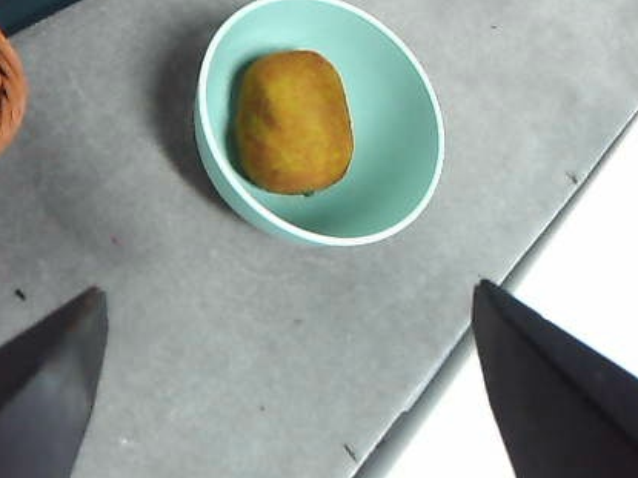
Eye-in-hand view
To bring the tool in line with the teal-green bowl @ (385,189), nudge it right.
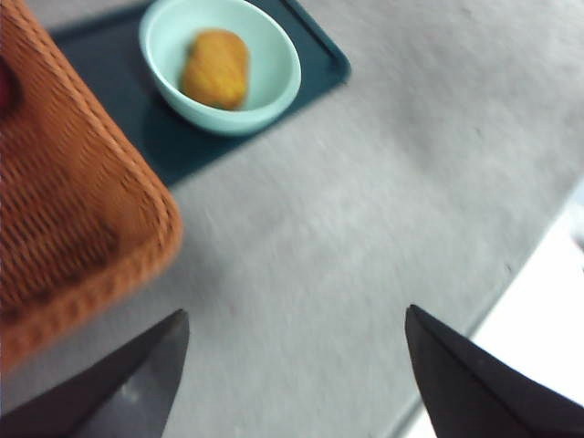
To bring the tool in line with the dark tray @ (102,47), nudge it left.
